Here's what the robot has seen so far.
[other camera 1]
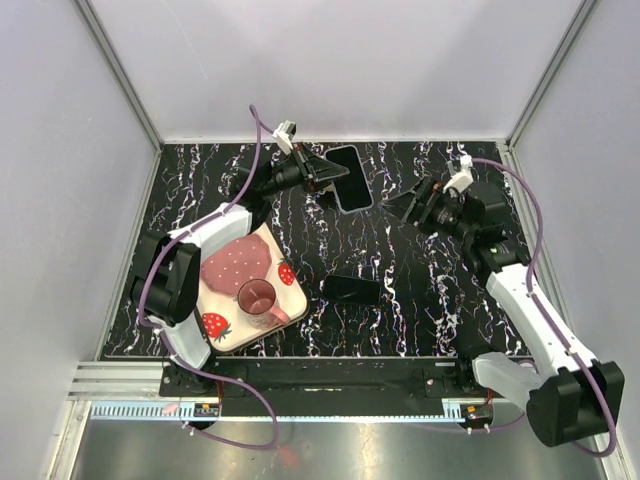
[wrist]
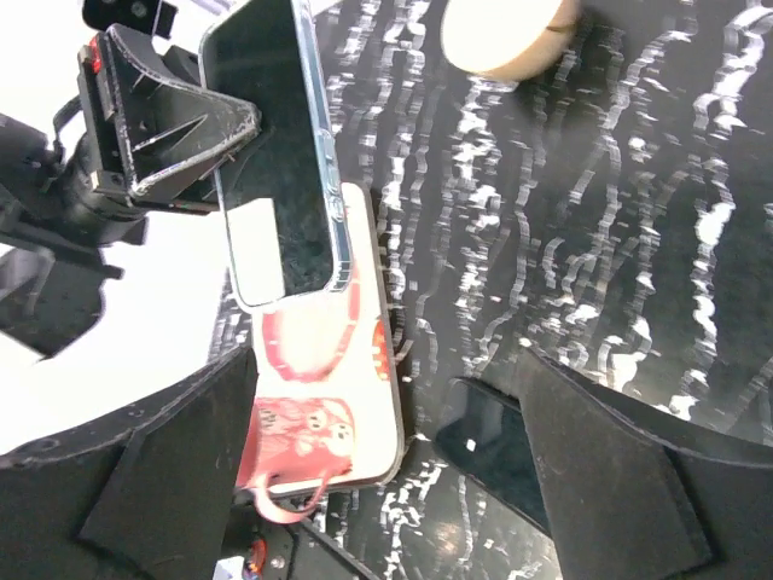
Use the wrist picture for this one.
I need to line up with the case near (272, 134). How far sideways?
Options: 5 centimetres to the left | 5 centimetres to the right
5 centimetres to the left
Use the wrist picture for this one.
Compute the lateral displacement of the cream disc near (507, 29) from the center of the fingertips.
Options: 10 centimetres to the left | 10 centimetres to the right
10 centimetres to the right
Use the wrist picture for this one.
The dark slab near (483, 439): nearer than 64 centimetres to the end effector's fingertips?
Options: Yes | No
Yes
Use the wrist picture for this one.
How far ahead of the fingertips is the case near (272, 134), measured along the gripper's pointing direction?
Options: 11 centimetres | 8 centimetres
11 centimetres
